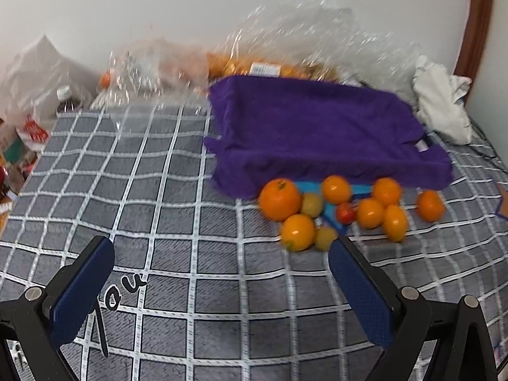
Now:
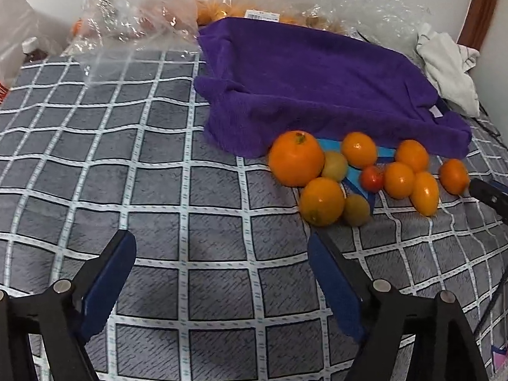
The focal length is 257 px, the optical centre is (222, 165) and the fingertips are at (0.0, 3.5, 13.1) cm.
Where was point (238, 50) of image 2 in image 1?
[242, 106]
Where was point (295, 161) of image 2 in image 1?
[276, 202]
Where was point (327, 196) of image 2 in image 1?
[300, 229]
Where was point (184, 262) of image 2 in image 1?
[193, 274]
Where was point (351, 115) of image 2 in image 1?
[330, 162]
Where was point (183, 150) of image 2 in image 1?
[195, 193]
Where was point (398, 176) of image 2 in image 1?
[368, 210]
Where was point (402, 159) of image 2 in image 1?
[375, 195]
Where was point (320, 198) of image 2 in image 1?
[295, 231]
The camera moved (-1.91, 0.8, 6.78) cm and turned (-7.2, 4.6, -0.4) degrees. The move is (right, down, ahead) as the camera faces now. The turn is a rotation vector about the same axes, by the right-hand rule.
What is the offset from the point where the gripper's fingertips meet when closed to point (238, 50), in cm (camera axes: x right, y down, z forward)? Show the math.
In image 1: (242, 106)
Lens distortion: too large to triangulate
Depth by eye ≈ 29.4 cm
Right of the camera ≈ 2.0 cm
Down from the camera ≈ -14.2 cm
From the fingertips = (right, down, depth) − fingertips = (2.0, -14.2, 29.4) − (0.0, 3.5, 13.1) = (2.0, -17.7, 16.3) cm
Would closing now pinch that exact spot? no
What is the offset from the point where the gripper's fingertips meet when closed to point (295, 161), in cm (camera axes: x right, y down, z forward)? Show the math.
In image 1: (276, 202)
Lens distortion: small
With the camera's turn undone = (276, 202) rotated by (7.2, -4.6, 0.4) degrees = (254, 169)
Parallax in x = 254 − 295 = -41 px
Pixels from centre = 254 − 222 = 32 px
Depth = (focal length × move right − pixels from centre × move ahead) / parallax = (257 × (-1.91) − 32 × 6.78) / (-41) = (-490.87 − 216.96) / (-41) = -707.83 / (-41) = 17.3 cm
Right of the camera ≈ 5.1 cm
Down from the camera ≈ -0.3 cm
From the fingertips = (right, down, depth) − fingertips = (5.1, -0.3, 17.3) − (0.0, 3.5, 13.1) = (5.1, -3.8, 4.2) cm
Would closing now pinch that exact spot? no
